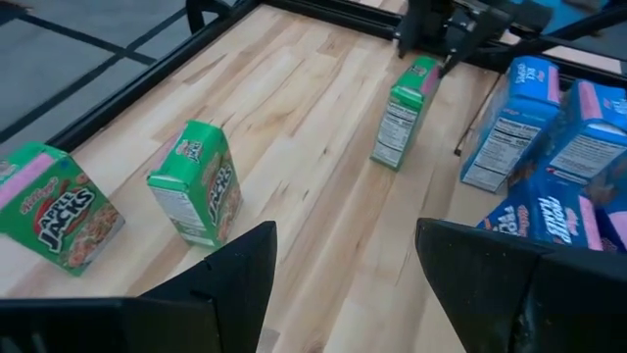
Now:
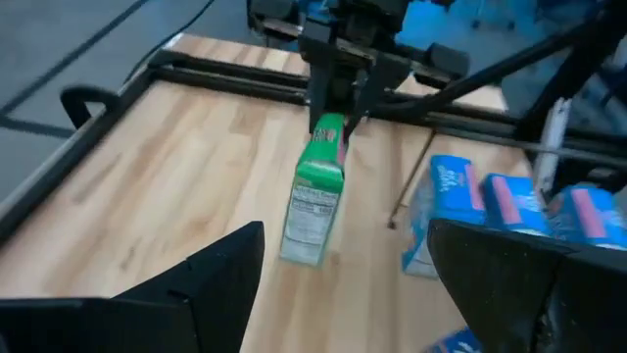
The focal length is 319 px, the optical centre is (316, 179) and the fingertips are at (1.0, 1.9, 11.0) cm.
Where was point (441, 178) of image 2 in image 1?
[519, 73]
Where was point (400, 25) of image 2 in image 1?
out of view
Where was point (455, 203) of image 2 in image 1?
[529, 93]
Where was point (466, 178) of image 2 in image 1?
[548, 76]
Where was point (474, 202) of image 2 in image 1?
[551, 96]
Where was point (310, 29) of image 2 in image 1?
out of view
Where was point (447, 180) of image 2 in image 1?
[525, 75]
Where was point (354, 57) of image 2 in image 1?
out of view
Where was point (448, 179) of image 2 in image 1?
[526, 74]
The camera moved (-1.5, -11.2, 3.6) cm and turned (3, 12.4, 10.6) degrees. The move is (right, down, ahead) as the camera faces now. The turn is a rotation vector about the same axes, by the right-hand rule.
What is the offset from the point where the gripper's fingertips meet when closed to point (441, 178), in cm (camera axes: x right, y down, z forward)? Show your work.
Same point in image 1: (519, 73)
Lens distortion: small
Without the rotation = (519, 73) rotated by (-3, -12.4, -10.6) degrees = (412, 75)
Parallax in y = 75 - 178 = -103 px
Pixels from centre = 75 - 179 = -104 px
Depth = (focal length · move down - pixels from centre · move ahead) / parallax = (319 · (-11.2) - (-104) · 3.6) / (-103) = (-3572.8 - (-374.4)) / (-103) = -3198.4 / (-103) = 31.1 cm
Right of the camera = (x - centre x) · depth / focal length = (441 - 316) · 31.1 / 319 = 12.2 cm
Down from the camera = (y - centre y) · depth / focal length = (178 - 179) · 31.1 / 319 = -0.1 cm
Offset = (right, down, depth) - fingertips = (12.2, -0.1, 31.1) - (1.0, 1.9, 11.0) = (11.2, -2.0, 20.1) cm
Between the fingers? no
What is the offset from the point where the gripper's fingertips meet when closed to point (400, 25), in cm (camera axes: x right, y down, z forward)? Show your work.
Same point in image 1: out of view, so can't triangulate
Estimated depth ≈ 25.2 cm
Right of the camera = (x - centre x) · depth / focal length = (400 - 316) · 25.2 / 319 = 6.6 cm
Down from the camera = (y - centre y) · depth / focal length = (25 - 179) · 25.2 / 319 = -12.2 cm
Offset = (right, down, depth) - fingertips = (6.6, -12.2, 25.2) - (1.0, 1.9, 11.0) = (5.6, -14.1, 14.2) cm
Between the fingers? no
